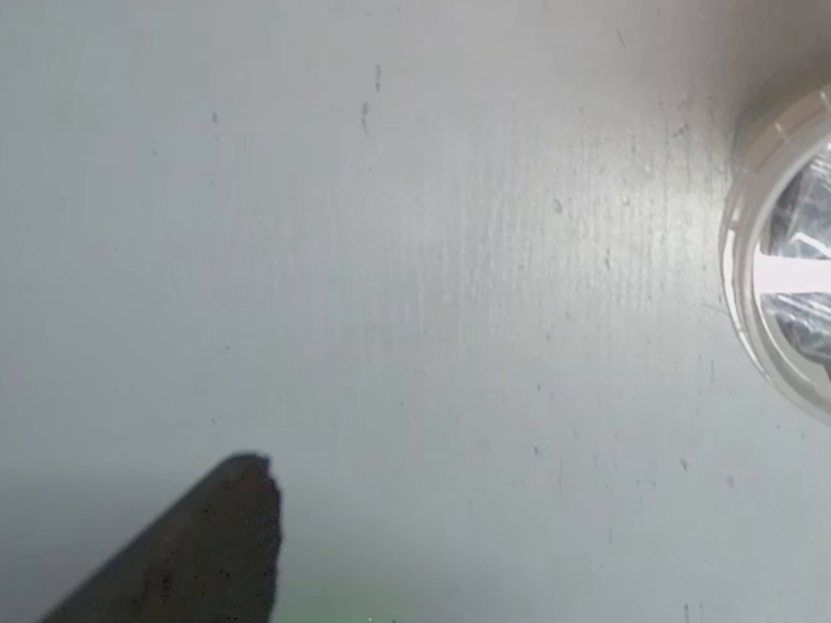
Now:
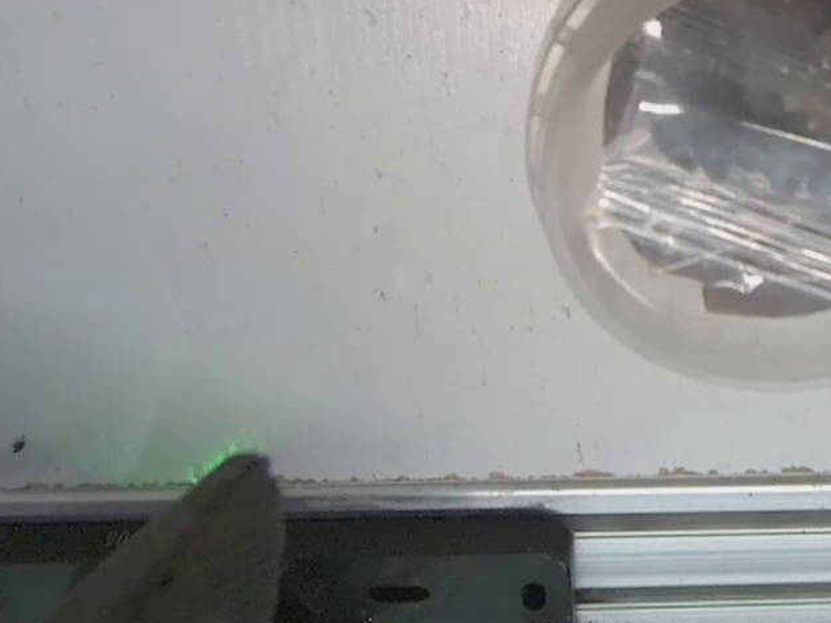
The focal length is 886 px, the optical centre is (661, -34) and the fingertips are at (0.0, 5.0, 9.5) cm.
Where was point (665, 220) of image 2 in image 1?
[811, 307]
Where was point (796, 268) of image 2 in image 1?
out of view
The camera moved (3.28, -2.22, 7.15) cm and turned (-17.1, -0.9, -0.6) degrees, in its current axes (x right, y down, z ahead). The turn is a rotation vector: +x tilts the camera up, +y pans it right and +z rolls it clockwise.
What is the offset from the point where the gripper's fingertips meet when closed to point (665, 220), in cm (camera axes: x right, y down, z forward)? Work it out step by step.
Same point in image 1: (811, 307)
Lens distortion: small, but non-square pixels can throw off triangulation
Depth ≈ 12.1 cm
Right of the camera ≈ 0.0 cm
Down from the camera ≈ 3.2 cm
From the fingertips = (right, down, depth) − fingertips = (0.0, 3.2, 12.1) − (0.0, 5.0, 9.5) = (0.0, -1.8, 2.6) cm
Is that point where the fingertips would close? no
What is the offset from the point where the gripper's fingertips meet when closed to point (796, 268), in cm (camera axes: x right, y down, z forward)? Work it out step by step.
Same point in image 1: out of view, so can't triangulate
Depth ≈ 12.0 cm
Right of the camera ≈ 1.8 cm
Down from the camera ≈ 3.8 cm
From the fingertips = (right, down, depth) − fingertips = (1.8, 3.8, 12.0) − (0.0, 5.0, 9.5) = (1.8, -1.2, 2.5) cm
Is that point where the fingertips would close? no
